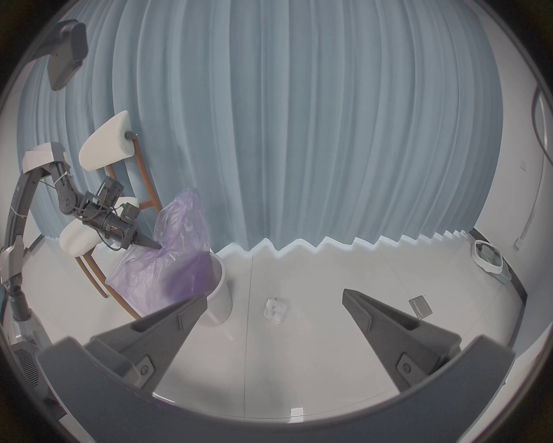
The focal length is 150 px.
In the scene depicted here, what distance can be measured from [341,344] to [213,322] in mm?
473

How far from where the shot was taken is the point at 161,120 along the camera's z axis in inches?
17.73

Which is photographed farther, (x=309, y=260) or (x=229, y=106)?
(x=309, y=260)

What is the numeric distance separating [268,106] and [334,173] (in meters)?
0.374

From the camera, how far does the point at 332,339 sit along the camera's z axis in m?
0.432

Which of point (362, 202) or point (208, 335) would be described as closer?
point (208, 335)

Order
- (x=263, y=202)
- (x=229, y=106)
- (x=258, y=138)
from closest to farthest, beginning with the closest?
(x=229, y=106)
(x=258, y=138)
(x=263, y=202)

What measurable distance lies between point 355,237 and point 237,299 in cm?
73.5

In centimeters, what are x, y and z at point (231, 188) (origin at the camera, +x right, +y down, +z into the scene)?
(-19.0, -14.5, 62.3)

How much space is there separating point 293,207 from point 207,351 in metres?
0.685

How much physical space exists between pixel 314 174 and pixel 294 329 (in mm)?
626

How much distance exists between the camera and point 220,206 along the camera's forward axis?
27.86 inches

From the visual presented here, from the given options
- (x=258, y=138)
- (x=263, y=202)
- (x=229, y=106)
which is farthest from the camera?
(x=263, y=202)

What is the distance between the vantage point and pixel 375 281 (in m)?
0.603

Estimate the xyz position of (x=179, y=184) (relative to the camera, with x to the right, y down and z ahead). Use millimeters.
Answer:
(-461, -182, 632)

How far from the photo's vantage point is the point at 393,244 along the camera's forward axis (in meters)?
0.784

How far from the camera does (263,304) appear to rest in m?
0.570

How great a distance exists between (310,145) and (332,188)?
205 mm

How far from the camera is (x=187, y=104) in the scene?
0.407 meters

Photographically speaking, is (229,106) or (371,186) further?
(371,186)

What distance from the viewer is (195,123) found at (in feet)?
1.529

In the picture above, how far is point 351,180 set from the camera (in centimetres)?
62.2

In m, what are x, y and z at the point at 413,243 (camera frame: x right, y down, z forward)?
(0.915, 0.138, 0.769)
